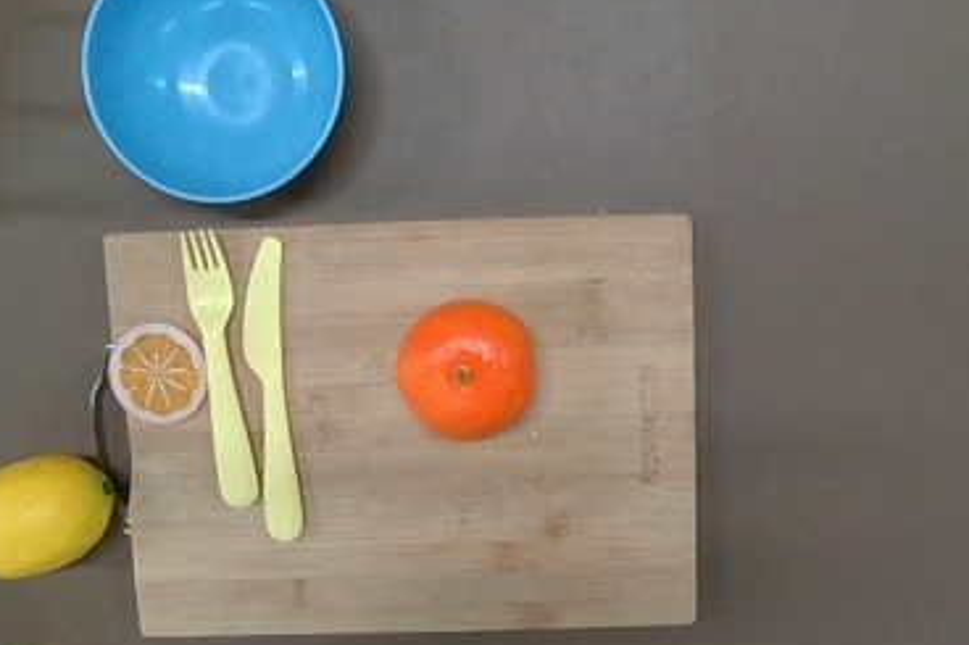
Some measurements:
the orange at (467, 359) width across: 7.3 cm
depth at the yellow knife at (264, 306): 57.0 cm
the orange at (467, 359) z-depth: 52.3 cm
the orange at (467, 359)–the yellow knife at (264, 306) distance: 12.9 cm
